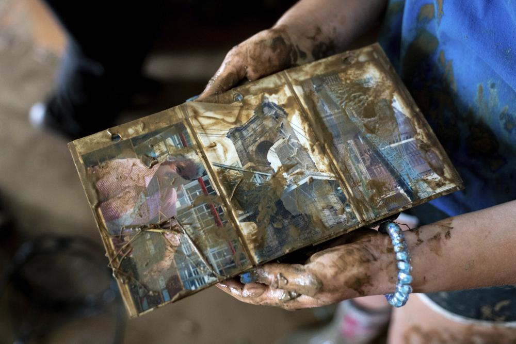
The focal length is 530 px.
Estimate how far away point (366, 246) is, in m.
0.41
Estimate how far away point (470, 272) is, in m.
0.40
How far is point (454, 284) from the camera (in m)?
0.41
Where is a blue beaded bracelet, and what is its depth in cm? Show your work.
Pixel: (401, 264)
Edge pixels: (394, 222), (403, 305)
Apparent size = √((403 − 394)² + (305 − 222)²) = 83 px
Real size ≈ 6.3 cm
Distance = focal length × real size / apparent size = 530 × 6.3 / 83 = 40.2 cm
